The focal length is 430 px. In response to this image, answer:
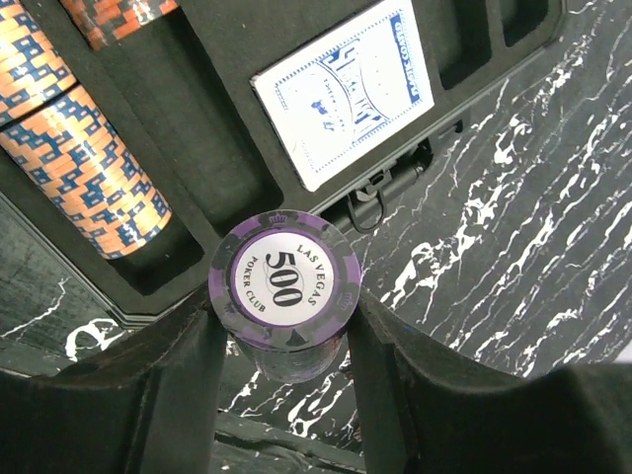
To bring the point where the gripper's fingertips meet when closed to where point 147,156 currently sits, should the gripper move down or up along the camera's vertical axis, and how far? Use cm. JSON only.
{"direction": "up", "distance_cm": 5.6}

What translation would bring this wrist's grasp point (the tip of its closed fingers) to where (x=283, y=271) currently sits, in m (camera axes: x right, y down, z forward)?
(0.002, -0.010, -0.036)

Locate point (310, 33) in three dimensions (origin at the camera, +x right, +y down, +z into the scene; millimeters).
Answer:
(-3, -96, 202)

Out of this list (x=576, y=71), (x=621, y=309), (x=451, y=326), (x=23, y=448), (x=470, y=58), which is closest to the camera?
(x=23, y=448)

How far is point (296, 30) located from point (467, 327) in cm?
37.2

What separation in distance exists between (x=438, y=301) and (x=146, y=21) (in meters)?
0.35

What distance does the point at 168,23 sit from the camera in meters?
0.19

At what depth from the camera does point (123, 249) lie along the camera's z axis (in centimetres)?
18.6

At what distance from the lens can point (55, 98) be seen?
15.3 centimetres

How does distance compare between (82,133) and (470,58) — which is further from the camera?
(470,58)

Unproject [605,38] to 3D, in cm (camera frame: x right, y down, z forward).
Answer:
(25.5, -17.6, 38.8)

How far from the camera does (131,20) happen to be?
0.15 m

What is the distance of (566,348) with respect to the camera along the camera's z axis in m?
0.60

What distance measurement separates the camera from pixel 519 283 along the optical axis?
479mm

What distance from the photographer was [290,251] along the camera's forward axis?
0.11m

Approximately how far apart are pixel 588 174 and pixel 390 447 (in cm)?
47.5

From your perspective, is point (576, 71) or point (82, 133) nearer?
point (82, 133)

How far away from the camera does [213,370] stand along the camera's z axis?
0.389ft

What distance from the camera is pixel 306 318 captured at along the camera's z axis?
10.8 cm

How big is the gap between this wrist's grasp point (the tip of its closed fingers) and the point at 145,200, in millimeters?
83

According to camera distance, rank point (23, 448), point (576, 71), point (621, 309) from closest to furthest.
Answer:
1. point (23, 448)
2. point (576, 71)
3. point (621, 309)

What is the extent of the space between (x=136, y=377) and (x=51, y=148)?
12.9cm

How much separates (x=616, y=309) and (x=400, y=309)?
425 mm

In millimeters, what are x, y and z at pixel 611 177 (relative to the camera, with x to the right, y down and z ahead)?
(326, -66, 485)

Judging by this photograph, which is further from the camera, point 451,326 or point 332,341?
point 451,326

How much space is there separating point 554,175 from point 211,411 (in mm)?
425

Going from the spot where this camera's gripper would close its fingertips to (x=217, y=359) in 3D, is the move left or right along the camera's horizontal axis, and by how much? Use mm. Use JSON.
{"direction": "left", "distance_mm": 19}
